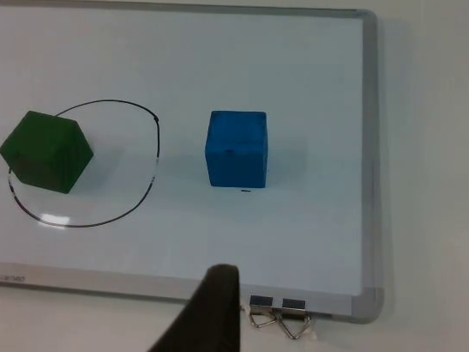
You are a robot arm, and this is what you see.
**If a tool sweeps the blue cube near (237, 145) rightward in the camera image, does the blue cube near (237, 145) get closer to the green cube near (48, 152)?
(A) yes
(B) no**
B

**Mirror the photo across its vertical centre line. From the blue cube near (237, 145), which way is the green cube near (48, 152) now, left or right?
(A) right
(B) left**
A

